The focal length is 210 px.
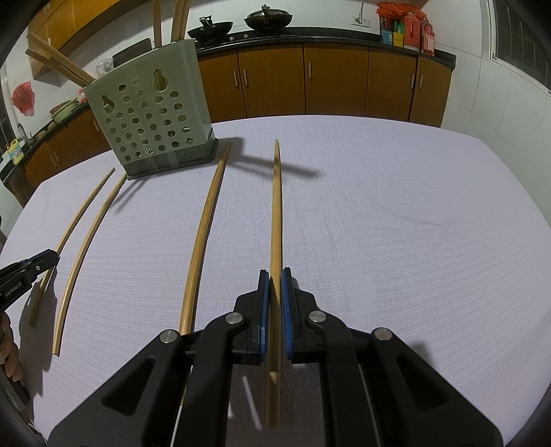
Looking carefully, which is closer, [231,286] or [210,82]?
[231,286]

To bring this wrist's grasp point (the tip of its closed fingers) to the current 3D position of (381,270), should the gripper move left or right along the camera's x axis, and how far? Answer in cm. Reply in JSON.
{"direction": "right", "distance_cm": 7.2}

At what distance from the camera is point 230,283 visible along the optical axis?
0.448 ft

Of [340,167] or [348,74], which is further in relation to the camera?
[348,74]

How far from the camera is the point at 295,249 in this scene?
0.492 ft

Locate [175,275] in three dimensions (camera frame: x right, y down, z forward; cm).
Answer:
(-7.4, 3.9, 14.2)

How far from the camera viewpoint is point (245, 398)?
86 mm

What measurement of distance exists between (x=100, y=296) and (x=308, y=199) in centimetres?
20.5

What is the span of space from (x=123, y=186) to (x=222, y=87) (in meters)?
1.16

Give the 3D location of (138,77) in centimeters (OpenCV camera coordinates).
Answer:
(-13.7, -14.6, 14.0)

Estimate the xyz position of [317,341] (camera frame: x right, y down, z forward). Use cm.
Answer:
(1.5, 4.3, 6.7)

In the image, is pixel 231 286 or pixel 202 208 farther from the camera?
pixel 202 208

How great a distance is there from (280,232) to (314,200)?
0.04 m

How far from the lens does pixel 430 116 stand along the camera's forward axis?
118.6cm

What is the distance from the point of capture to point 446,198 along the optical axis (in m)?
0.17

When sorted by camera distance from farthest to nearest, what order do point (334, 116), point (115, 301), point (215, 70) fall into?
point (215, 70) → point (334, 116) → point (115, 301)

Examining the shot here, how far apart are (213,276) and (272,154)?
6.05 inches

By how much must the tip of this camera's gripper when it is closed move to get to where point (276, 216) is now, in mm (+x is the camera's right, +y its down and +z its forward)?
(-1, -42, 42)

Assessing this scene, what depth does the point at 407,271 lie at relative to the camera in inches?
5.05

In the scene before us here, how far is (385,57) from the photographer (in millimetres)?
903

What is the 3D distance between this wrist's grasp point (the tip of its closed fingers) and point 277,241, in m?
0.03

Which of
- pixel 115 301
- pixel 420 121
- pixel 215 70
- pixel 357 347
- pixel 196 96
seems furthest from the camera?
pixel 420 121

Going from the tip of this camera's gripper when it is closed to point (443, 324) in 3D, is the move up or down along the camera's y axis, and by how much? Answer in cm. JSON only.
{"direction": "down", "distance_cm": 3.2}

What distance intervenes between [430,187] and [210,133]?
10.27 inches

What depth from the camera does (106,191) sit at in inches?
9.05

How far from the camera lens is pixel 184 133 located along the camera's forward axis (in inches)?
8.14

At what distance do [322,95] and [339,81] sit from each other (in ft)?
0.50
